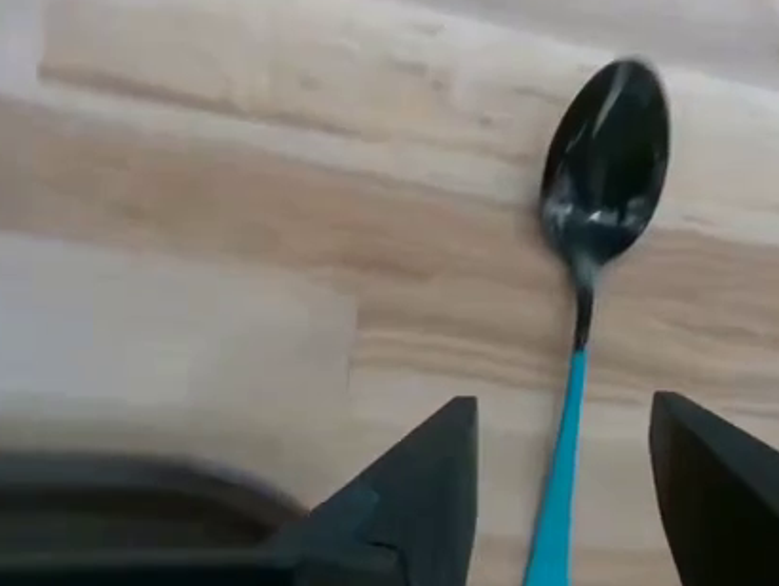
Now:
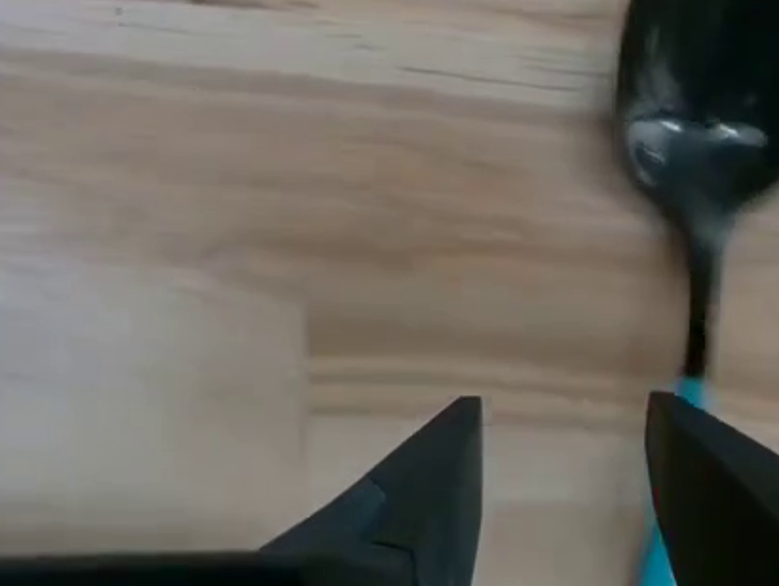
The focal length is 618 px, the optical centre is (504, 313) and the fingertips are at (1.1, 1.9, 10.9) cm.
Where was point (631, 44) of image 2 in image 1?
[550, 167]
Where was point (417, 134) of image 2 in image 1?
[433, 209]
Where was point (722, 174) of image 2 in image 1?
[596, 240]
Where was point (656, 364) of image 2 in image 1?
[558, 347]
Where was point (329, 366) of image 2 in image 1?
[369, 336]
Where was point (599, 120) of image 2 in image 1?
[531, 209]
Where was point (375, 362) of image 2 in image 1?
[396, 336]
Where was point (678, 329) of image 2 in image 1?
[570, 327]
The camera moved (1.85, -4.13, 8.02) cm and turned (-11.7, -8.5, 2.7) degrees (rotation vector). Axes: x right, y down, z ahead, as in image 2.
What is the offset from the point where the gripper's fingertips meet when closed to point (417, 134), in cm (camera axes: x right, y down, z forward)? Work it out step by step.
Same point in image 1: (433, 209)
Lens distortion: small
With the camera's turn undone = (433, 209) rotated by (11.7, 8.5, -2.7) degrees = (516, 75)
Disparity in x = 516 - 417 = 99 px
Pixels from centre = 516 - 504 = 12 px
Depth = (focal length × move right - pixels from centre × move ahead) / disparity = (618 × 1.85 - 12 × 8.02) / 99 = (1143.3 - 96.24) / 99 = 1047.06 / 99 = 10.6 cm
Right of the camera = (x - centre x) × depth / focal length = (417 - 504) × 10.6 / 618 = -1.5 cm
Down from the camera = (y - centre y) × depth / focal length = (134 - 313) × 10.6 / 618 = -3.1 cm
From the fingertips = (right, down, depth) - fingertips = (-1.5, -3.1, 10.6) - (1.1, 1.9, 10.9) = (-2.6, -5.0, -0.3) cm
Would closing now pinch that exact spot? no
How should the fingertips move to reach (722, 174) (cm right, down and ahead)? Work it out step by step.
Same point in image 1: (596, 240)
Lens distortion: small
With the camera's turn undone = (596, 240) rotated by (11.7, 8.5, -2.7) degrees = (693, 95)
Disparity in y = 95 - 174 = -79 px
Pixels from centre = 95 - 313 = -218 px
Depth = (focal length × move down - pixels from centre × move ahead) / disparity = (618 × (-4.13) - (-218) × 8.02) / (-79) = (-2552.34 - (-1748.36)) / (-79) = -803.98 / (-79) = 10.2 cm
Right of the camera = (x - centre x) × depth / focal length = (722 - 504) × 10.2 / 618 = 3.6 cm
Down from the camera = (y - centre y) × depth / focal length = (174 - 313) × 10.2 / 618 = -2.3 cm
From the fingertips = (right, down, depth) - fingertips = (3.6, -2.3, 10.2) - (1.1, 1.9, 10.9) = (2.5, -4.2, -0.7) cm
Would closing now pinch that exact spot? no
